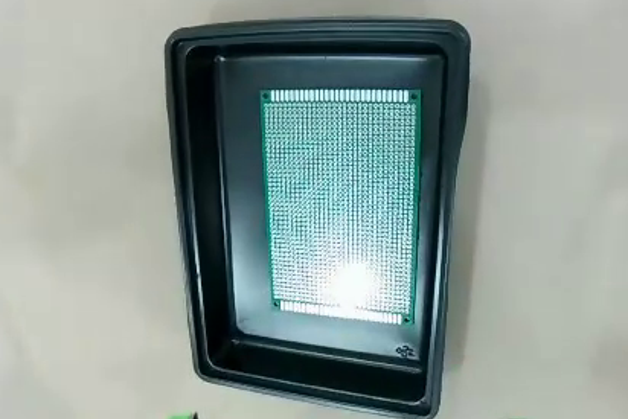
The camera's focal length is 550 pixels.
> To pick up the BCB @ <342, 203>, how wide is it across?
about 7.8 centimetres
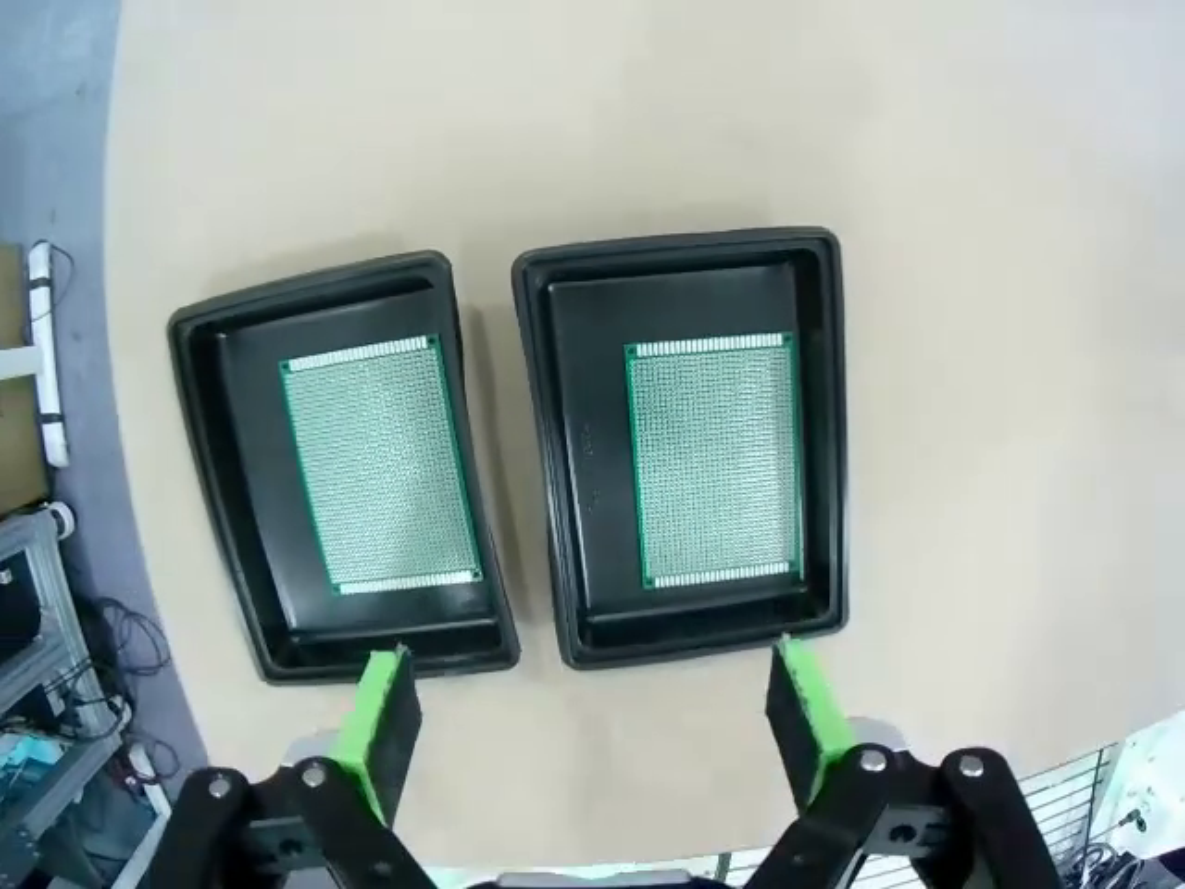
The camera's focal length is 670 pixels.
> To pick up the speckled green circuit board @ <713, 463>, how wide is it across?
about 8.3 centimetres
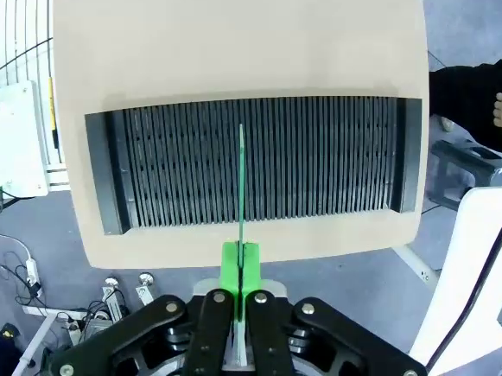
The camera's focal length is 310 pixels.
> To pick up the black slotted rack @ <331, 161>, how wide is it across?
about 17.7 centimetres
